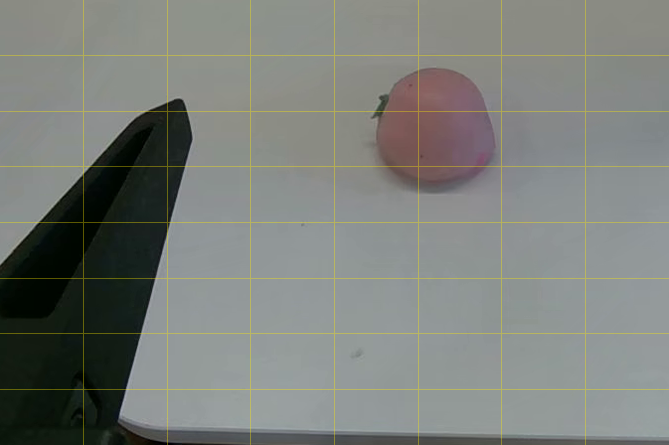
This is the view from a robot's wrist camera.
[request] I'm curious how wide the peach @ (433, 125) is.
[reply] Something like 60 millimetres.
